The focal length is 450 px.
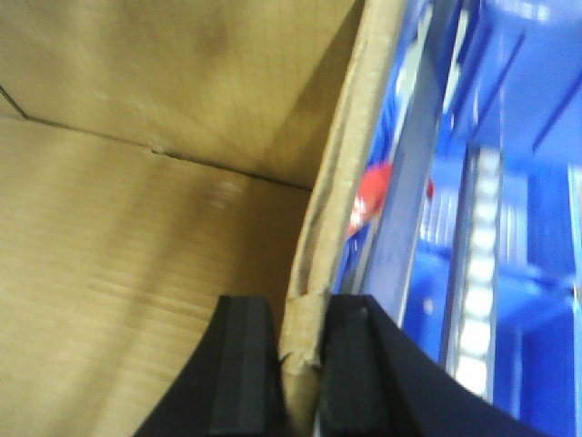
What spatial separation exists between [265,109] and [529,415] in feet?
2.822

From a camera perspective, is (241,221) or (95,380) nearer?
(95,380)

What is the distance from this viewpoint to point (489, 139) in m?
0.502

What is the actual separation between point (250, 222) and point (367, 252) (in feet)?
0.442

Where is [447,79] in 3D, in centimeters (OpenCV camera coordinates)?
(18.5, -14.6, 52.7)

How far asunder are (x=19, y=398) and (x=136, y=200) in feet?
0.465

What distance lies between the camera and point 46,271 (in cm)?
30.1

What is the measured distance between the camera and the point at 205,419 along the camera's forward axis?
0.227ft

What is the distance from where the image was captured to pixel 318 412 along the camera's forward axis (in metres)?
0.087

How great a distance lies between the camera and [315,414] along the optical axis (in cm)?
9.4

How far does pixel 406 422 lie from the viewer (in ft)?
0.218

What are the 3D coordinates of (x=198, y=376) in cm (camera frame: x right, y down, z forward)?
(-1.6, 3.0, 8.0)

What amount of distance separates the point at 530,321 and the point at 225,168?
824 millimetres

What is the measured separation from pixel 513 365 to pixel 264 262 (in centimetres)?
81.1

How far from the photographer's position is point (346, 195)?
0.391ft

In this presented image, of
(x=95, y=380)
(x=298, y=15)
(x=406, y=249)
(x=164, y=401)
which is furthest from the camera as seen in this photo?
(x=406, y=249)

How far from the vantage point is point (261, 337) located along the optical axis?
9.1 centimetres

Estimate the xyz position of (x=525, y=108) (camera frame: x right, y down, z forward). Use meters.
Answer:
(0.235, -0.095, 0.451)

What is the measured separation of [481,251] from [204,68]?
331 millimetres

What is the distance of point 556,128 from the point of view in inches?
17.17

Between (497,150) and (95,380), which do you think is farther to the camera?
(497,150)

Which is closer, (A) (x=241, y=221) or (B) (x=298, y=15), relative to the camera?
(B) (x=298, y=15)

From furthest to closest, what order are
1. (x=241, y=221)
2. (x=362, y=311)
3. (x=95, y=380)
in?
(x=241, y=221) → (x=95, y=380) → (x=362, y=311)
